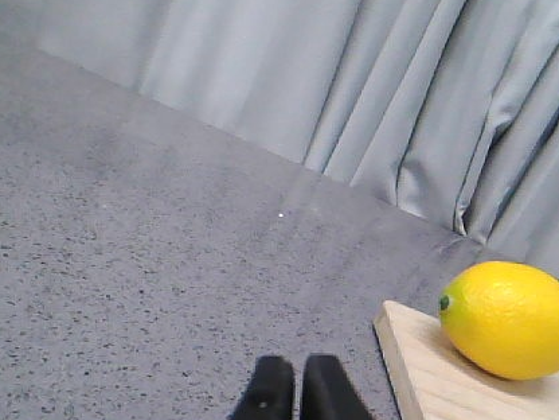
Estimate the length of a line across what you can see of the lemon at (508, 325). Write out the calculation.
Actual size: about 6.5 cm
Opposite edges: (486, 370), (537, 268)
Apparent size = sqrt((537 - 486)^2 + (370 - 268)^2) = 114 px
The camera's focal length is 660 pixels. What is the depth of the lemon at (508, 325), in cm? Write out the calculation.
Distance = focal length * actual size / apparent size = 660 * 6.5 / 114 = 37.6 cm
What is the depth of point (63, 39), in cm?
70.1
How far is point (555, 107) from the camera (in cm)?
70.6
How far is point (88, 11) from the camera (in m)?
0.691
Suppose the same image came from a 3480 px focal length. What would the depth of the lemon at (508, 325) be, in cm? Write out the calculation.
Distance = focal length * actual size / apparent size = 3480 * 6.5 / 114 = 198.4 cm
